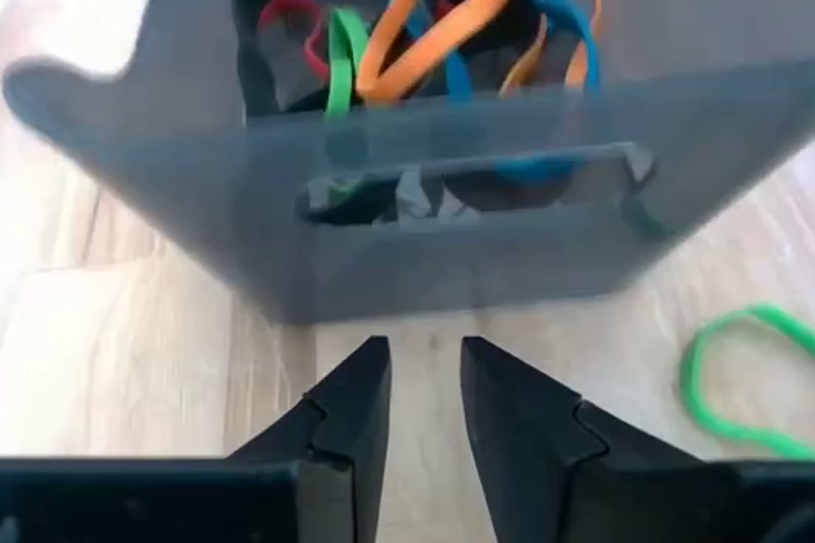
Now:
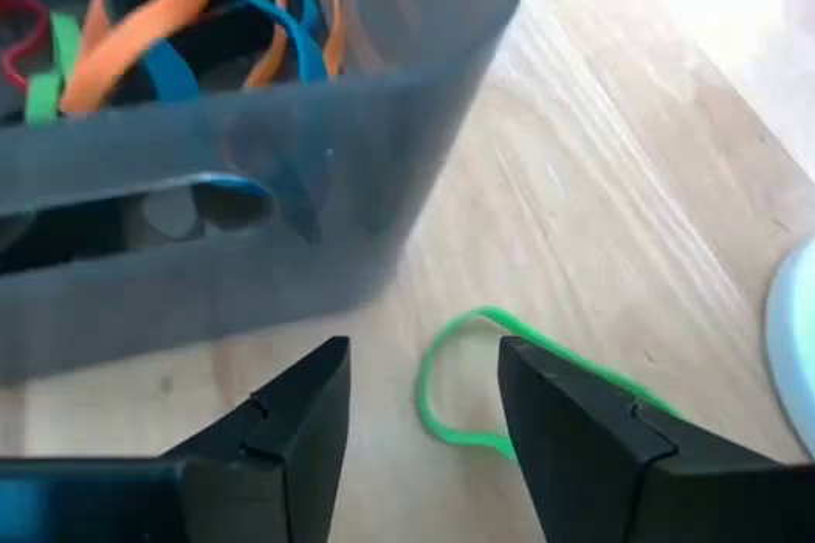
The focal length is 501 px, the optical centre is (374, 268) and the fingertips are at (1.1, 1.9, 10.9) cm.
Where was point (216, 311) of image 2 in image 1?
[482, 284]
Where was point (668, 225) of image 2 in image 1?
out of view
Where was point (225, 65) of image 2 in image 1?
[475, 58]
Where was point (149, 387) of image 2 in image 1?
[419, 343]
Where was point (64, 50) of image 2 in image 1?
[358, 42]
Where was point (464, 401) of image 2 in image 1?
[731, 394]
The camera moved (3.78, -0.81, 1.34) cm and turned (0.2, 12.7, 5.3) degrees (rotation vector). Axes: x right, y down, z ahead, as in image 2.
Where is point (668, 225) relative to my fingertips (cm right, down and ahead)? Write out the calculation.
Same point in image 1: out of view, so can't triangulate
Depth ≈ 14.9 cm
Right of the camera = (x − centre x) × depth / focal length = (668 − 374) × 14.9 / 501 = 8.7 cm
Down from the camera = (y − centre y) × depth / focal length = (225 − 268) × 14.9 / 501 = -1.3 cm
Offset = (right, down, depth) − fingertips = (8.7, -1.3, 14.9) − (1.1, 1.9, 10.9) = (7.6, -3.2, 4.0) cm
Between the fingers? no
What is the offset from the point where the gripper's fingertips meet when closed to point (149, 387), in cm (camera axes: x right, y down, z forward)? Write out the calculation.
Same point in image 1: (419, 343)
Lens distortion: small
Corrected for the turn = (419, 343) rotated by (-0.2, -12.7, -5.3) degrees = (314, 346)
Disparity in x = 314 − 149 = 165 px
Pixels from centre = 314 − 374 = -60 px
Depth = (focal length × move right − pixels from centre × move ahead) / disparity = (501 × 3.78 − (-60) × 1.34) / 165 = (1893.78 − (-80.4)) / 165 = 1974.18 / 165 = 12.0 cm
Right of the camera = (x − centre x) × depth / focal length = (149 − 374) × 12.0 / 501 = -5.4 cm
Down from the camera = (y − centre y) × depth / focal length = (387 − 268) × 12.0 / 501 = 2.9 cm
Offset = (right, down, depth) − fingertips = (-5.4, 2.9, 12.0) − (1.1, 1.9, 10.9) = (-6.5, 1.0, 1.1) cm
Between the fingers? no
